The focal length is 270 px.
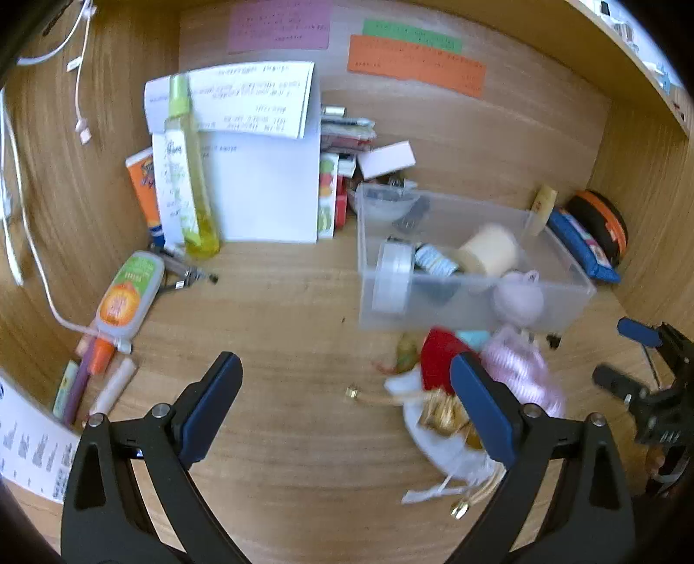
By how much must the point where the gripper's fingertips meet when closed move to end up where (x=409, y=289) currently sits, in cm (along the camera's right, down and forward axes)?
(4.6, -2.9, 6.8)

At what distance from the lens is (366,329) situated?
240 mm

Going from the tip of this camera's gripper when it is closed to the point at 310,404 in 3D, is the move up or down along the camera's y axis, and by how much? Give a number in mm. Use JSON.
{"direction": "down", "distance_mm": 57}

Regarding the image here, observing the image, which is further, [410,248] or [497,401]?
[410,248]

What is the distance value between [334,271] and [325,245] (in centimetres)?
4.9

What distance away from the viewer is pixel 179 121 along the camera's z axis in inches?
7.27

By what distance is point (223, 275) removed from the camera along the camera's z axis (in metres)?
0.275

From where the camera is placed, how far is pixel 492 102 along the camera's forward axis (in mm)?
307

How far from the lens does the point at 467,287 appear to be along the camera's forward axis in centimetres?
19.5

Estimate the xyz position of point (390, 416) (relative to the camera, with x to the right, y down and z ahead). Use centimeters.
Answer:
(3.1, 10.1, 18.1)

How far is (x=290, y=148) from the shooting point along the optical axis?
0.252 m

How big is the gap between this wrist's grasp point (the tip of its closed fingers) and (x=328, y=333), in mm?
105

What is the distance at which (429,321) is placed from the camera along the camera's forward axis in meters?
0.230

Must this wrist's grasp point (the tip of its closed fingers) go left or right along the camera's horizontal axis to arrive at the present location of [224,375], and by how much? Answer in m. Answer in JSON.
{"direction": "left", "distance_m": 0.047}

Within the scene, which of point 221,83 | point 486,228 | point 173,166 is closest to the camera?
point 221,83

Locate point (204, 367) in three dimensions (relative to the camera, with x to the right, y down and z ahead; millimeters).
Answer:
(-121, 72, 193)

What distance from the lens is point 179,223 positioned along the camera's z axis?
0.938 feet

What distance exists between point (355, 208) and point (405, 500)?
0.329 metres

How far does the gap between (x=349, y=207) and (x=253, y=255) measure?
0.146 meters

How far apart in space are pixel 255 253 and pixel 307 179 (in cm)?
10.7

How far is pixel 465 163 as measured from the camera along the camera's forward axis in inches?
15.06

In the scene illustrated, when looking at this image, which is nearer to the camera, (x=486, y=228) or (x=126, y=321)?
(x=126, y=321)

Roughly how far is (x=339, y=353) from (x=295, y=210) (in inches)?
6.94

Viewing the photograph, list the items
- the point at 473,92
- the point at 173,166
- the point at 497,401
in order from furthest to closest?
1. the point at 473,92
2. the point at 173,166
3. the point at 497,401

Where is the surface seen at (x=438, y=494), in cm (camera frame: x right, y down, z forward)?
(6.2, 14.7, 13.4)

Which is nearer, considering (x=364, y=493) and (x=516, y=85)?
(x=364, y=493)

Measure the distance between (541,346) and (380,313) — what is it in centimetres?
19.3
